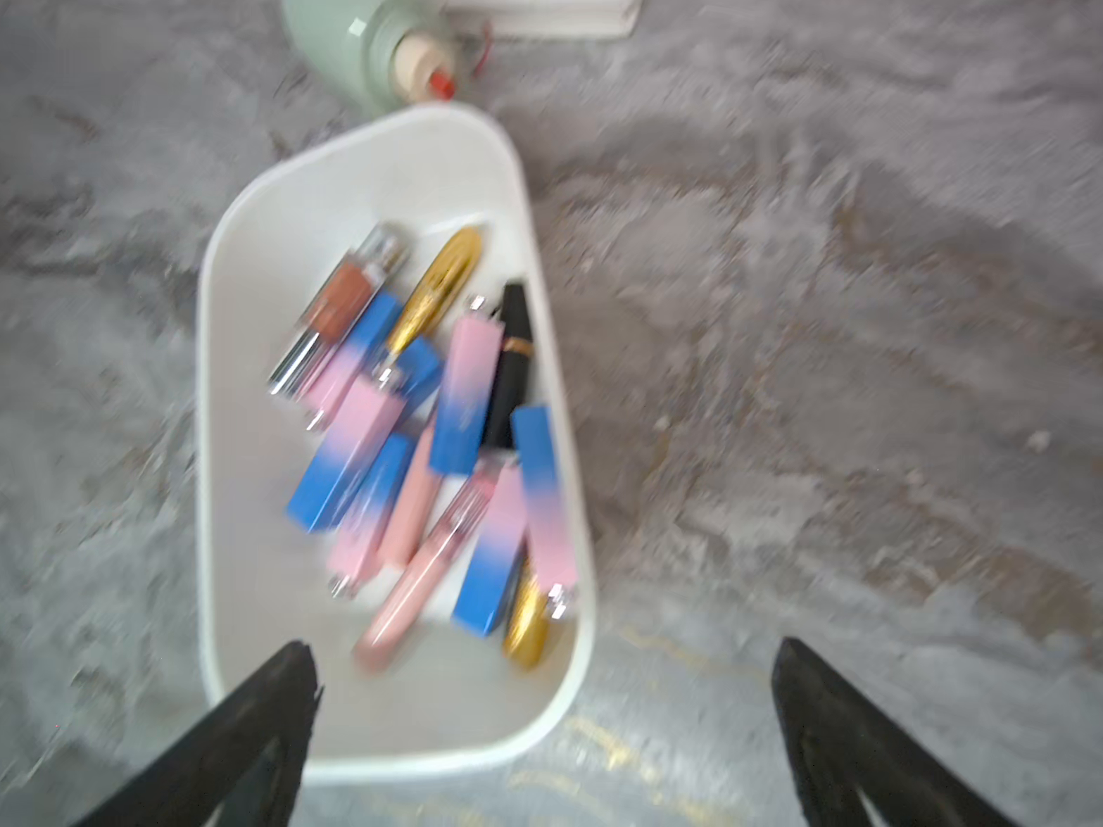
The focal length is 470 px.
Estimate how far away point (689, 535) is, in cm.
21.5
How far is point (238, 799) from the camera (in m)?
0.078
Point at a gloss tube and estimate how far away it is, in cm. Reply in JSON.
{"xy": [355, 564], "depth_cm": 23.7}
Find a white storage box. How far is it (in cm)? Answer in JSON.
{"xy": [426, 171], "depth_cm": 24.1}
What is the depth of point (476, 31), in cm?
29.2
